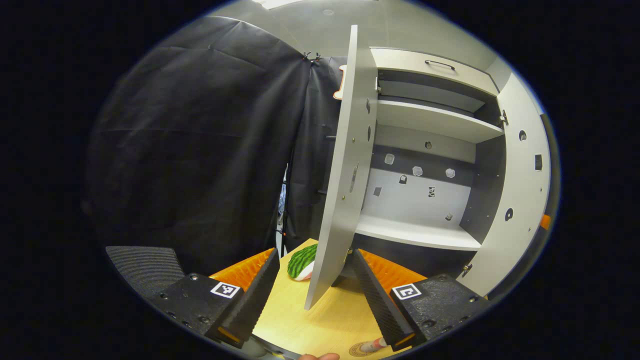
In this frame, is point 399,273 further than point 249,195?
No

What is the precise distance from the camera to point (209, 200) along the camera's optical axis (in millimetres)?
431

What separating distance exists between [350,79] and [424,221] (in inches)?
26.12

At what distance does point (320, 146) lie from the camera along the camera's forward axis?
2.552 ft

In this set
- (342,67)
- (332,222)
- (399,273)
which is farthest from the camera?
(342,67)

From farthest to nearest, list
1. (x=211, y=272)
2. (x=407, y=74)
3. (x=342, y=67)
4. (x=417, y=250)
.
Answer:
(x=342, y=67)
(x=417, y=250)
(x=211, y=272)
(x=407, y=74)

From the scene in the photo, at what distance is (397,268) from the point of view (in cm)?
9.7

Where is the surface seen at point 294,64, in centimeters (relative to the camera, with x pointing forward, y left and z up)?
(65.0, 14.1, 74.3)

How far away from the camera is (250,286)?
7.4 centimetres

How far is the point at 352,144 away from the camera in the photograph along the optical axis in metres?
0.221

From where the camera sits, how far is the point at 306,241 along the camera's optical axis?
2.617 feet

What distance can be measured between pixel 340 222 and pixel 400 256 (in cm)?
52.5

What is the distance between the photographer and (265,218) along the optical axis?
2.216 feet

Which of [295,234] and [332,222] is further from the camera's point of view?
[295,234]

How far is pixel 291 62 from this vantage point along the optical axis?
631mm

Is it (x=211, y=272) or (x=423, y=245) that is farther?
(x=211, y=272)

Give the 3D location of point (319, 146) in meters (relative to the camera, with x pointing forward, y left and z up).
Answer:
(0.778, 0.002, 0.200)

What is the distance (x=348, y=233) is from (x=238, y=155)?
0.455m

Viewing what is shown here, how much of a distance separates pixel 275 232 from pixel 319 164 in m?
0.459

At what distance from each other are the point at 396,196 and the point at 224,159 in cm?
68.4

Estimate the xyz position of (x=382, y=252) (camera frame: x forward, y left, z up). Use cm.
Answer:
(59.7, -27.2, -34.9)

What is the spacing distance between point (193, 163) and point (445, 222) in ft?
3.208

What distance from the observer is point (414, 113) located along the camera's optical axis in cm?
41.4
